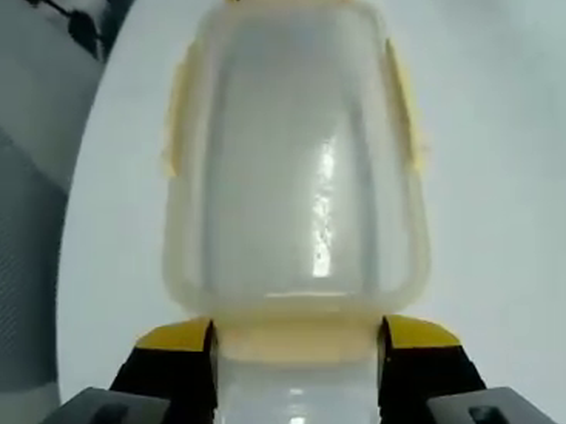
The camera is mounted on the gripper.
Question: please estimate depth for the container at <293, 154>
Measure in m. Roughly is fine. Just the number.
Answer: 0.19

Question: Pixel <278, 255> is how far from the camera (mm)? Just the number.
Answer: 175

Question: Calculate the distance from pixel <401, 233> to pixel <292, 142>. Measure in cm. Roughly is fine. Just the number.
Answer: 9

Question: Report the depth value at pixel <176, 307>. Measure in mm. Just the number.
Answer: 198

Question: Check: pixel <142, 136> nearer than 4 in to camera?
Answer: no

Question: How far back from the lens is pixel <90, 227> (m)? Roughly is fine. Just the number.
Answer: 0.21

